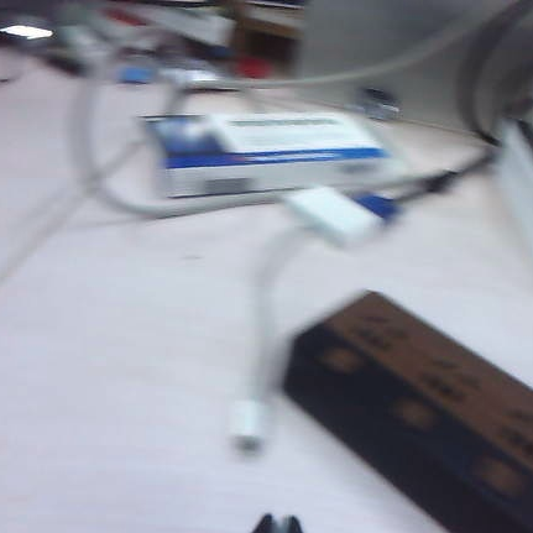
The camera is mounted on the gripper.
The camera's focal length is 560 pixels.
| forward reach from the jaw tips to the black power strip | 9.7 centimeters |
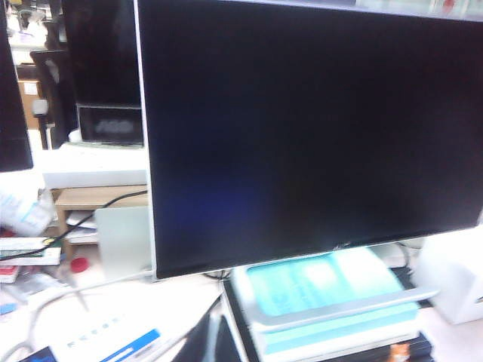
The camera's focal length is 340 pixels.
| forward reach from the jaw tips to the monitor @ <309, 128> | 30.9 centimeters |
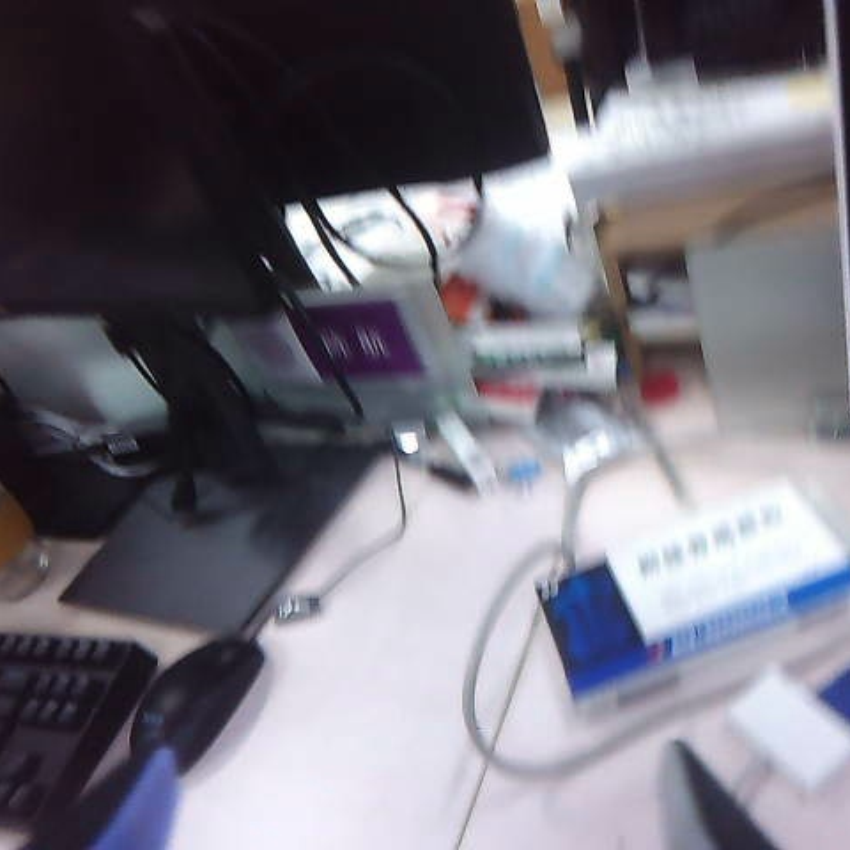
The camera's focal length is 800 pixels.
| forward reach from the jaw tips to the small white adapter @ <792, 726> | 23.7 centimeters |
